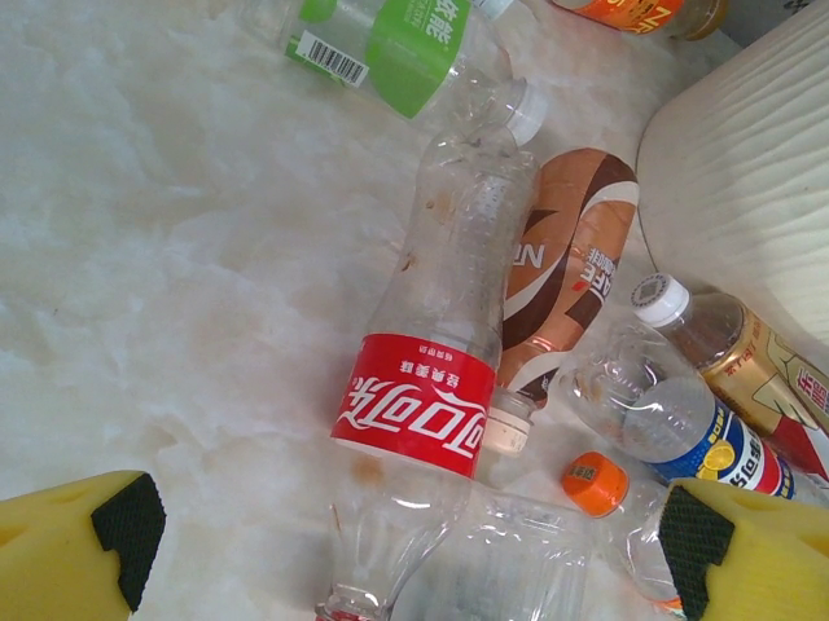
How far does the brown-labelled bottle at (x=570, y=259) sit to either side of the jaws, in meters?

Right by 0.079 meters.

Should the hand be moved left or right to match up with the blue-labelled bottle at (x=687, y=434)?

Right.

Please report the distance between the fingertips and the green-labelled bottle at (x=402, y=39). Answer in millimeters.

212 millimeters.

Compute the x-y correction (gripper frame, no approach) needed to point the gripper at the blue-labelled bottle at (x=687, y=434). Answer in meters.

Right by 0.142 meters; down by 0.096 meters.

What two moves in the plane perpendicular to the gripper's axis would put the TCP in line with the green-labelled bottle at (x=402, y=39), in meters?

Left by 0.004 meters; up by 0.084 meters.

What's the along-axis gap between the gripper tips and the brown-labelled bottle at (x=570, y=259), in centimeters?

16.8 centimeters.

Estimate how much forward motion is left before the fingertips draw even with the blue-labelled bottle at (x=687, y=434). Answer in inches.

5.4 inches.

